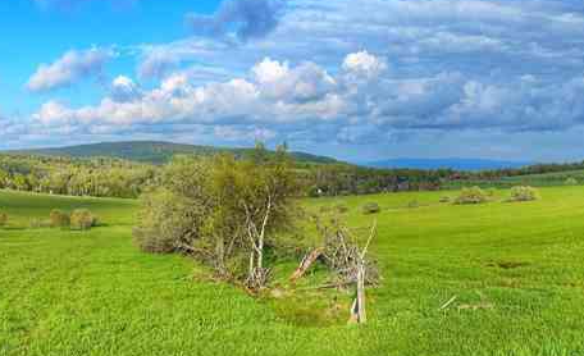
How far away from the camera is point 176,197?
50361 mm

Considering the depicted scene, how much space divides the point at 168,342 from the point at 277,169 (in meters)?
18.0

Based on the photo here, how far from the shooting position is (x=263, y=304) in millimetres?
28432

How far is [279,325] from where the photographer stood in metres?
23.0

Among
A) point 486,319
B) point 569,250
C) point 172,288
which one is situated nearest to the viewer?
point 486,319

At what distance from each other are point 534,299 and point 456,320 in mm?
7316

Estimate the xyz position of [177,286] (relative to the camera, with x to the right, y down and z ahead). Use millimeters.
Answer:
(-7388, 7018, 34219)

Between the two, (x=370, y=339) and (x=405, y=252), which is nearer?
(x=370, y=339)

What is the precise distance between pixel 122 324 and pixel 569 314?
18.5 meters

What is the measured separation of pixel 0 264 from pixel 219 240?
21.5 meters

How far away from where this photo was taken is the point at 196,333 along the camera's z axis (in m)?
20.8

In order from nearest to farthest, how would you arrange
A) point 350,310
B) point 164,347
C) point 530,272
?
1. point 164,347
2. point 350,310
3. point 530,272

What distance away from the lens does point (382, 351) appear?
706 inches

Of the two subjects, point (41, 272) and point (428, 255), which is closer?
point (41, 272)

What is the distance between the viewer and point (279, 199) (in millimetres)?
36307

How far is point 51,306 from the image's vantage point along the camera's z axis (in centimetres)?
2606

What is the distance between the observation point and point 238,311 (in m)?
25.9

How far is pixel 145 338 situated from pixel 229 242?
63.4ft

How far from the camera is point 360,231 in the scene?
228 feet

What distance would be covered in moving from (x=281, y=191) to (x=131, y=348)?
19.4 meters

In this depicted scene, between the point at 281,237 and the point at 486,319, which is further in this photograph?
the point at 281,237

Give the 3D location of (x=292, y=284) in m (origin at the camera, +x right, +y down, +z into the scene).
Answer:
(-0.02, 6.83, 33.97)

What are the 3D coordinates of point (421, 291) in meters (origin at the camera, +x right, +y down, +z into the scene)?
(7.57, 6.75, 31.98)
